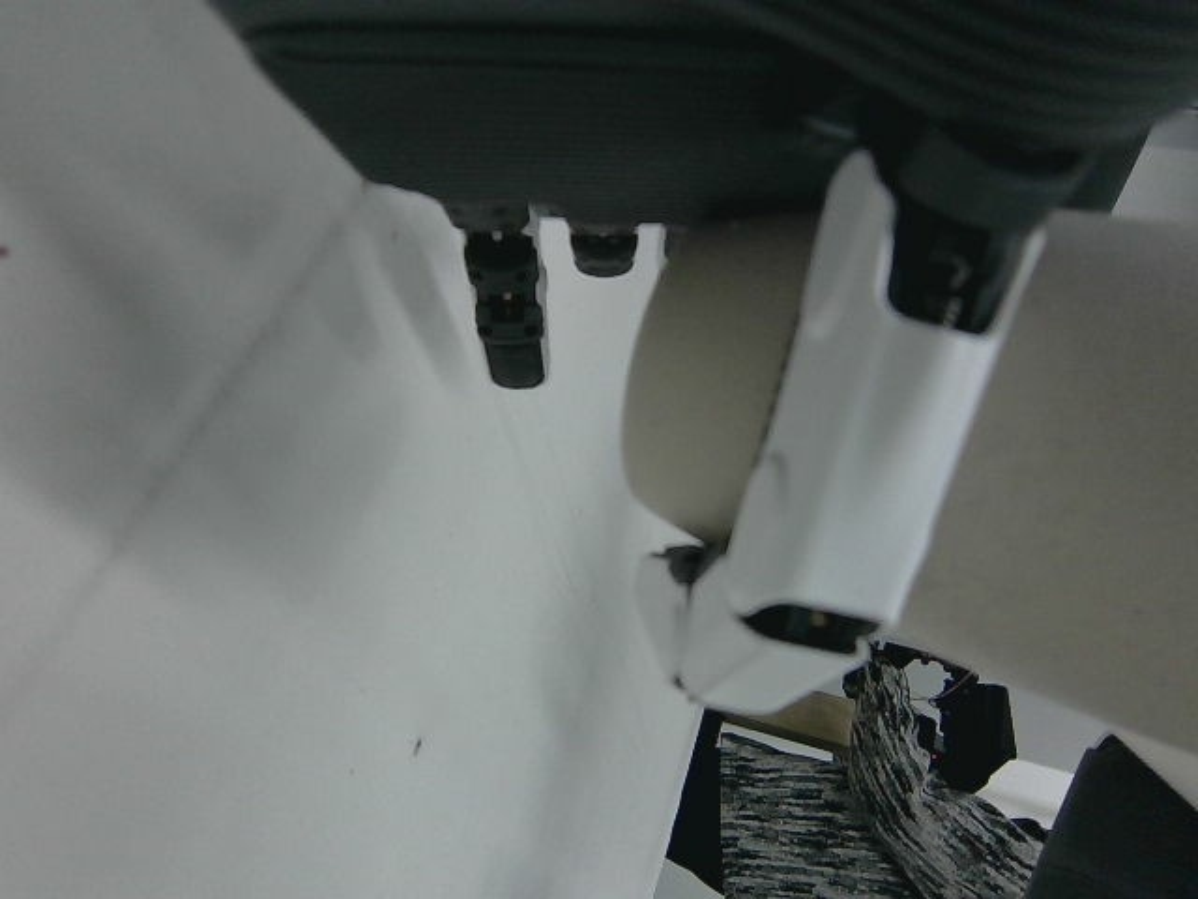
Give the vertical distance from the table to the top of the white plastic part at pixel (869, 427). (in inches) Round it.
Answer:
About 6 in.
